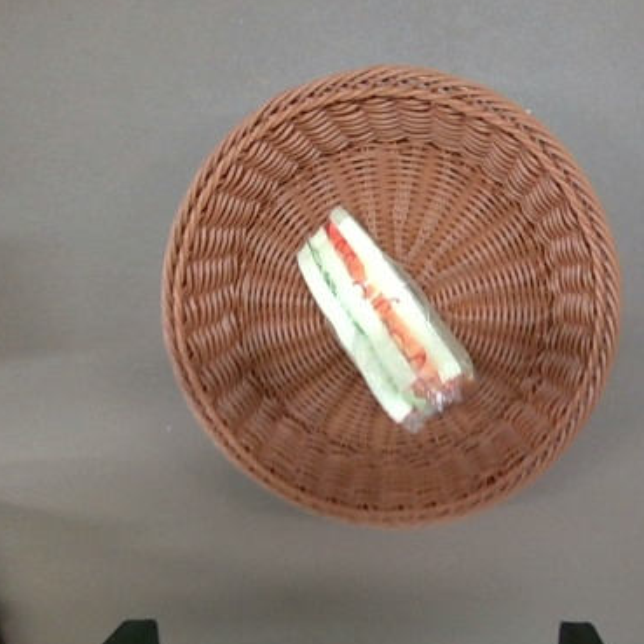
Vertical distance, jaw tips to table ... 35 cm
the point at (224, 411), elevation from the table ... 5 cm
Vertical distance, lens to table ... 49 cm
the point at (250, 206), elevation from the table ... 2 cm
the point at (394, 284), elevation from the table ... 9 cm
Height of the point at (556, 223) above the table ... 4 cm
